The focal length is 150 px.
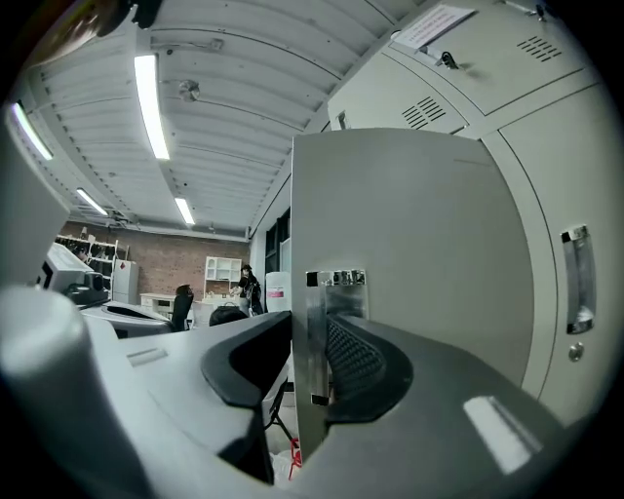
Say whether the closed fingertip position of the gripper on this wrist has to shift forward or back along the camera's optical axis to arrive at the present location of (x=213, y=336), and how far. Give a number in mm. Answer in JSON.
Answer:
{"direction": "back", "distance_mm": 49}

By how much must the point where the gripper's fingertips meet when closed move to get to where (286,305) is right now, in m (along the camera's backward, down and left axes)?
(-1.313, 0.550, 0.248)

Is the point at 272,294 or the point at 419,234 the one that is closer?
the point at 419,234

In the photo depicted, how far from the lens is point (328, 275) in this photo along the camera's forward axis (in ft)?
0.348

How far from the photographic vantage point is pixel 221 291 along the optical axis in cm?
376.7

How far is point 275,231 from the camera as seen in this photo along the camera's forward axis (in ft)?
11.582

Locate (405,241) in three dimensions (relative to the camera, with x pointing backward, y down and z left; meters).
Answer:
(-0.103, -0.004, -0.073)

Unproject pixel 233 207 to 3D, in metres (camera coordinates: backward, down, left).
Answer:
(-3.086, -0.892, 1.780)

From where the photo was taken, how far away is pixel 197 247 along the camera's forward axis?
12.211 feet

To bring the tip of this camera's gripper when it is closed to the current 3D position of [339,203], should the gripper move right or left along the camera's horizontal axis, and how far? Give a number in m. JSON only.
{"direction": "right", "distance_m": 0.030}

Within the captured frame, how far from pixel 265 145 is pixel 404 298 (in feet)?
7.196

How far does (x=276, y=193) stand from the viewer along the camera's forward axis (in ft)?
7.895

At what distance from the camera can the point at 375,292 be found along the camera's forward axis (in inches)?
3.95

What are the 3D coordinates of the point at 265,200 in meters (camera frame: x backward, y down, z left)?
(-2.862, -0.935, 0.932)

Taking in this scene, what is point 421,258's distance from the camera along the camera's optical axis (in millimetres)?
99

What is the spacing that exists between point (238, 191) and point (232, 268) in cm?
241.5

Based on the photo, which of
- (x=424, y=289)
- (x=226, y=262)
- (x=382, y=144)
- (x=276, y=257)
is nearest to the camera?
(x=424, y=289)

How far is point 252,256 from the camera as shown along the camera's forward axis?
393.4cm

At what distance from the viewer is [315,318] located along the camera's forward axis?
102mm

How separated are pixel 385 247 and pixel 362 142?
0.103m

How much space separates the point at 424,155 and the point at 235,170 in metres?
2.569

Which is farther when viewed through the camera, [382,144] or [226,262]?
[226,262]

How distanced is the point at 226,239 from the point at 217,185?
2.155 meters

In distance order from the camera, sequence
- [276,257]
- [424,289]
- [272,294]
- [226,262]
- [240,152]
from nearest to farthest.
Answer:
[424,289] → [272,294] → [240,152] → [276,257] → [226,262]

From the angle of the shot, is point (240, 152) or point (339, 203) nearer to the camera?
point (339, 203)

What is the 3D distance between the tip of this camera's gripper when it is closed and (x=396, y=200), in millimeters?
119

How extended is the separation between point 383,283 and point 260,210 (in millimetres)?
3448
